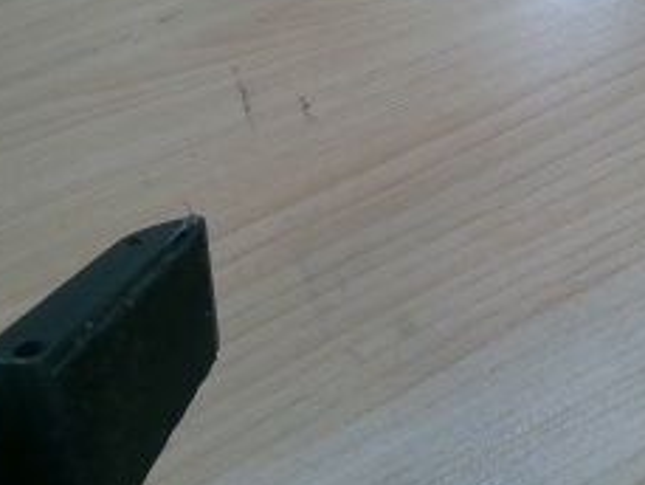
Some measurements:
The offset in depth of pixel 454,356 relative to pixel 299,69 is -8.4 centimetres.
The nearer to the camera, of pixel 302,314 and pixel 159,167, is pixel 302,314.
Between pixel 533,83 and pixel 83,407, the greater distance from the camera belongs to pixel 533,83.
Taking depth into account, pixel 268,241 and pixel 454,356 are 7.4 centimetres apart.
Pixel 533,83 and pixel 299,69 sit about 9.5 centimetres from each other.
